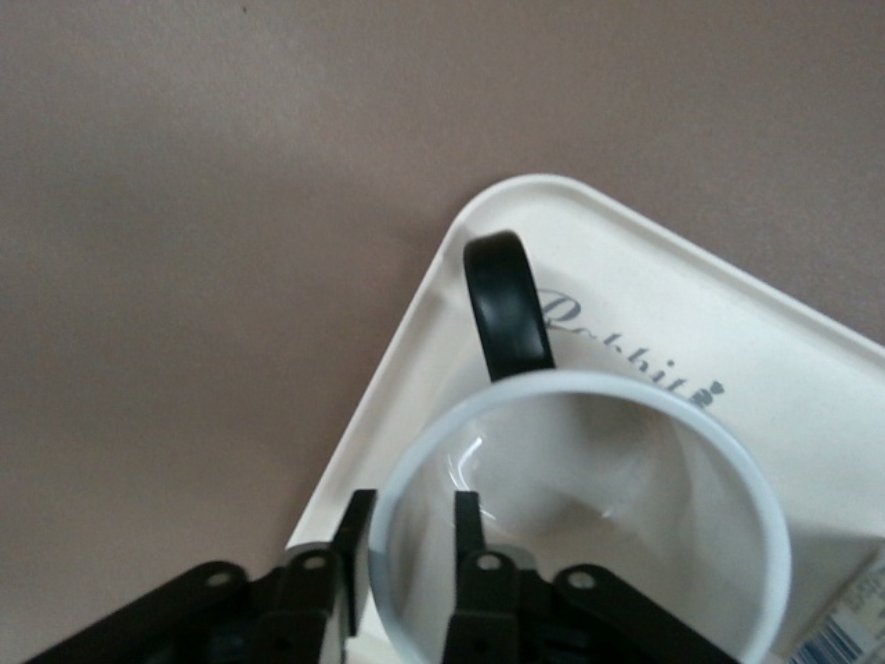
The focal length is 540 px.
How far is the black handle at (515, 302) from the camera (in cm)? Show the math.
Actual span ≈ 1.6 cm
Edges: (473, 313), (539, 296)
Apparent span = √((539 − 473)² + (313 − 296)²) = 68 px
Depth = focal length × actual span ÷ apparent span = 540 × 1.6 ÷ 68 = 12.7 cm
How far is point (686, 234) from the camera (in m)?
0.19
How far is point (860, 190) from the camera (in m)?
0.18
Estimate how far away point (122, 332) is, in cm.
21.5
